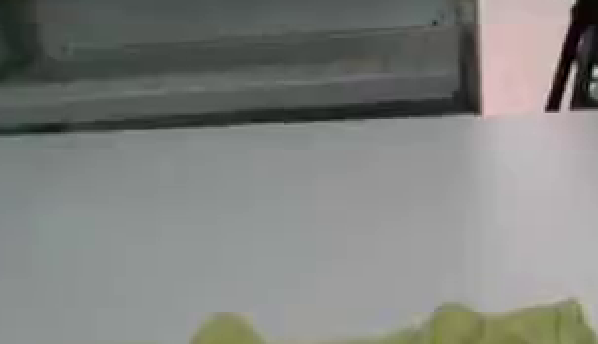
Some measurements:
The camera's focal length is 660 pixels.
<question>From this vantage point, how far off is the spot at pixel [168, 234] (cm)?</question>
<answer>43.5</answer>
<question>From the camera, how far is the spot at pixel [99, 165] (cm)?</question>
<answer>59.4</answer>
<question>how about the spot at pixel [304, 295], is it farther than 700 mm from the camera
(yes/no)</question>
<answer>no</answer>
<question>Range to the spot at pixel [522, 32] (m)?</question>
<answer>1.274</answer>
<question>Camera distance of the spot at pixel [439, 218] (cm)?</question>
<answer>39.3</answer>
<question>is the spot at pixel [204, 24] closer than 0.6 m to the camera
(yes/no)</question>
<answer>no</answer>
